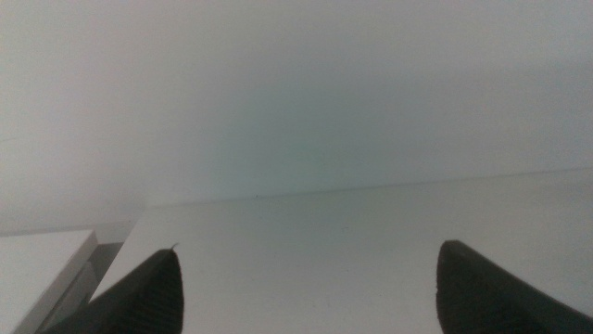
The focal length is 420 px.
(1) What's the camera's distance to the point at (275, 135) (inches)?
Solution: about 24.5 in
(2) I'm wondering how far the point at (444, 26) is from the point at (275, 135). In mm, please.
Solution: about 280 mm
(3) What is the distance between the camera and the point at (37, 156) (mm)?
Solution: about 614 mm
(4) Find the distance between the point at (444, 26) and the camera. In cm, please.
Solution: about 57.7 cm
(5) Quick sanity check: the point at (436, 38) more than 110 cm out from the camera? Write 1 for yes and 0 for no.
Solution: 0
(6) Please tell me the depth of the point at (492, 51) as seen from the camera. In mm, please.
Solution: about 593 mm
